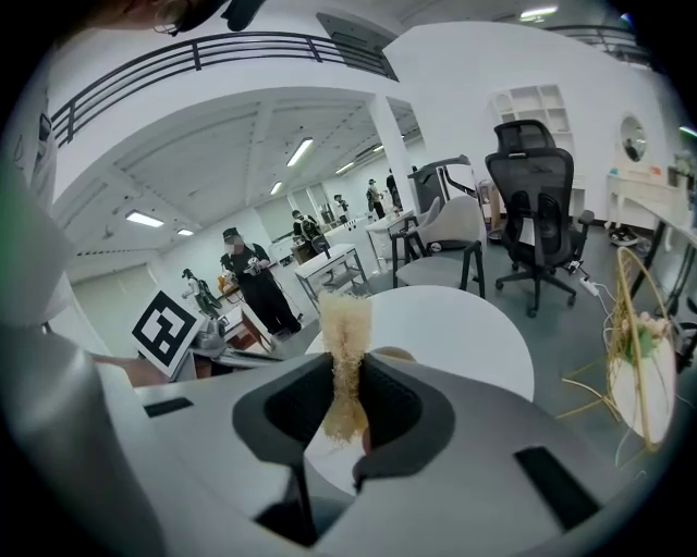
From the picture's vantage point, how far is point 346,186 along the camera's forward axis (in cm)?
517.5

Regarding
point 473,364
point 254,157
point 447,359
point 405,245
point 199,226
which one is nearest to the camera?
point 473,364

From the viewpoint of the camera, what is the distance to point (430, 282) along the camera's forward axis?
0.820m

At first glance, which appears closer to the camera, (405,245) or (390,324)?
(390,324)

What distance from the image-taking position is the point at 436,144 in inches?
84.18

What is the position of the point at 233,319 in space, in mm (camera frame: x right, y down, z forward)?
(-1079, 424, 1312)

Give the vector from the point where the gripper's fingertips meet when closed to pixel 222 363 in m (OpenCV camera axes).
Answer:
(-0.111, 0.031, 0.012)

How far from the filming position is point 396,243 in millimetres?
1196

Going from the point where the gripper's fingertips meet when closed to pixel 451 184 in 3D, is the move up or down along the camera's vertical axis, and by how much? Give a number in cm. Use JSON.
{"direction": "up", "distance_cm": 102.9}

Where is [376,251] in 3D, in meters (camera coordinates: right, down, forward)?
(0.430, -0.358, 2.628)

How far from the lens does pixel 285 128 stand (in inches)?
85.45

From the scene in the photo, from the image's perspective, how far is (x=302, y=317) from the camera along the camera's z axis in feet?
7.846

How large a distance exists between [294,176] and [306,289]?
14.348 feet

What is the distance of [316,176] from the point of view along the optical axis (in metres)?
4.838

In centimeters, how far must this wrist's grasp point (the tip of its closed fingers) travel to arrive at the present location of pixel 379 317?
35.6

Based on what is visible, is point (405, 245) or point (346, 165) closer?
point (405, 245)

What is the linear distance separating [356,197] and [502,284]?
17.233 feet

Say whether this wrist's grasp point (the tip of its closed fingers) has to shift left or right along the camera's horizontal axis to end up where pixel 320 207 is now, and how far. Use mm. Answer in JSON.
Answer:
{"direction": "left", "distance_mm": 974}

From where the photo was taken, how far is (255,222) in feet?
16.480

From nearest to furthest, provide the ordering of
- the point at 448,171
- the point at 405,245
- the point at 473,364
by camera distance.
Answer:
the point at 473,364
the point at 405,245
the point at 448,171

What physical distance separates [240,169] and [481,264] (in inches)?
165.76

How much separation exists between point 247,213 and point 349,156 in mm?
3898

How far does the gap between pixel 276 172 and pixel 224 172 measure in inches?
64.69

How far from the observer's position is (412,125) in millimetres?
3506

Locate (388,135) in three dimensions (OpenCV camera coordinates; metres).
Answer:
(0.565, -2.037, 1.957)

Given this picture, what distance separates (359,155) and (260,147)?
363.8 cm

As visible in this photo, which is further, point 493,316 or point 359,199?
point 359,199
